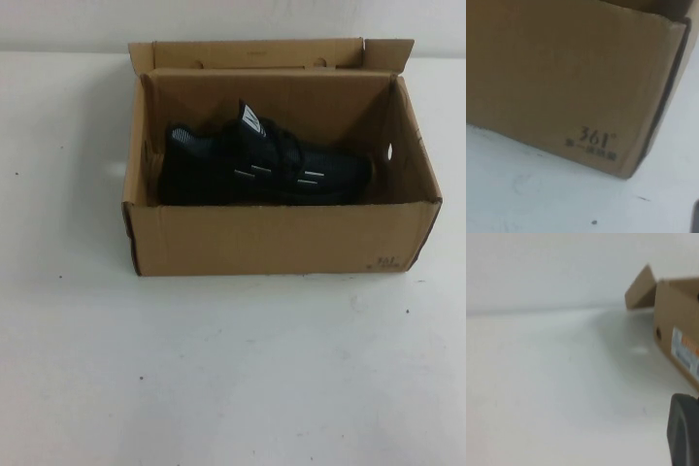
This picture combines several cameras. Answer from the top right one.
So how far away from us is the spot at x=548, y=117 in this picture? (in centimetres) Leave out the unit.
39.0
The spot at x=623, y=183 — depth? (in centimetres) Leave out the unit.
40.2
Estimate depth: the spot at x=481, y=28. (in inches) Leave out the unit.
14.4
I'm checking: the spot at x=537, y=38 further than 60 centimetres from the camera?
No.
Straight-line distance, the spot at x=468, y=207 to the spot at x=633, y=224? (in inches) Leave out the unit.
4.2
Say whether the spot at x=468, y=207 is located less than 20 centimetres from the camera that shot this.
No.
